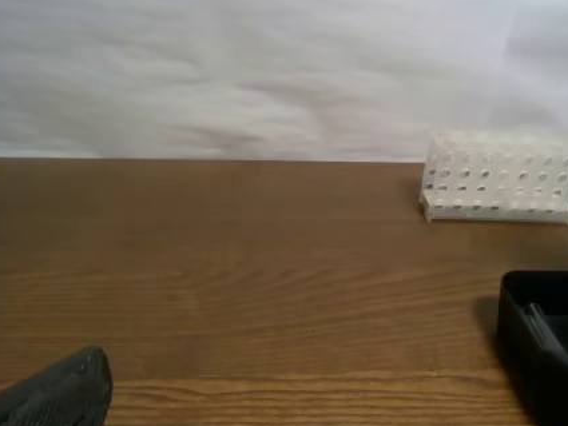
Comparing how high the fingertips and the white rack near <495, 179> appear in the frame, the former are lower.
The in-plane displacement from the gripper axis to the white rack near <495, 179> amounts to 18.2 cm right and 10.1 cm down.
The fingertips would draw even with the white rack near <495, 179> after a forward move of 37.6 cm.
